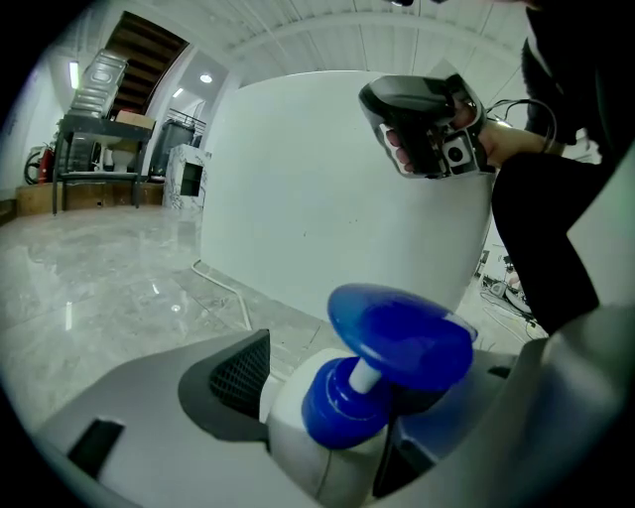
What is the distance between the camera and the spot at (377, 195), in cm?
Somewhere near 24.3 cm.
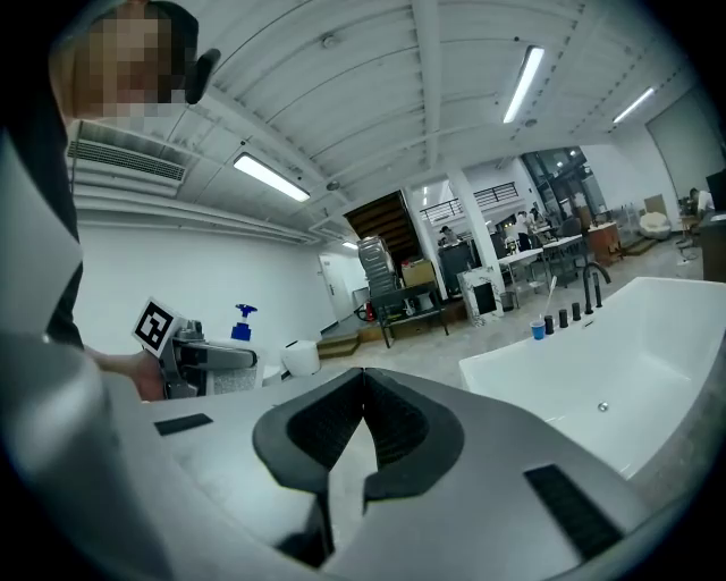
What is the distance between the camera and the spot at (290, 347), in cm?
Somewhere near 264.9 cm.
